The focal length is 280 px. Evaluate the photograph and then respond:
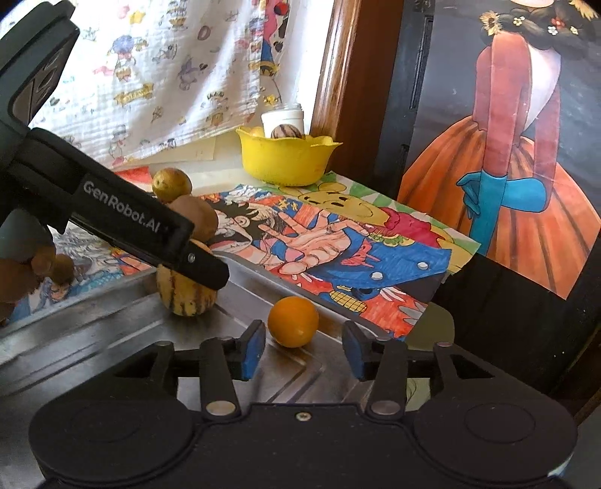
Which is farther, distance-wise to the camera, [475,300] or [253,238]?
[475,300]

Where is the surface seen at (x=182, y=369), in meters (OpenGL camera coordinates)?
(-0.040, -0.036, -0.081)

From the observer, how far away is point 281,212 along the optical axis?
0.384 meters

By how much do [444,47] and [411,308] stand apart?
2.413ft

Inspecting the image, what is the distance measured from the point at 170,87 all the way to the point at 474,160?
705 millimetres

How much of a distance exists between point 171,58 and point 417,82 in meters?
0.619

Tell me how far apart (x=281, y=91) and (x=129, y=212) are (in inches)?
25.00

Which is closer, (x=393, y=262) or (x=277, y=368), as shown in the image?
(x=277, y=368)

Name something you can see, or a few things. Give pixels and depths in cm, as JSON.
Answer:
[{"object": "small orange fruit", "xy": [294, 317], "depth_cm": 16.9}, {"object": "orange skirt", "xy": [507, 169], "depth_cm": 54.0}, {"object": "tray", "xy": [94, 331], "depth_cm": 15.3}, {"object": "printed cloth", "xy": [150, 75], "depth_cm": 34.1}]

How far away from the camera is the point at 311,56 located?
0.568m

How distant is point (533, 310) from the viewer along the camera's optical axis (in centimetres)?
57.3

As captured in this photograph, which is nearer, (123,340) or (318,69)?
(123,340)

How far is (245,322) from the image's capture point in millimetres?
196

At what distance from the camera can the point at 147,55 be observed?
31.5 cm

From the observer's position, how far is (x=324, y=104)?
582 mm

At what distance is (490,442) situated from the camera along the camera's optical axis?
38mm

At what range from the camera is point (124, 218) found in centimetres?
7.8

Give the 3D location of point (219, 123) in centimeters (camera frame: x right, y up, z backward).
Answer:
(-17.0, 27.4, -50.1)
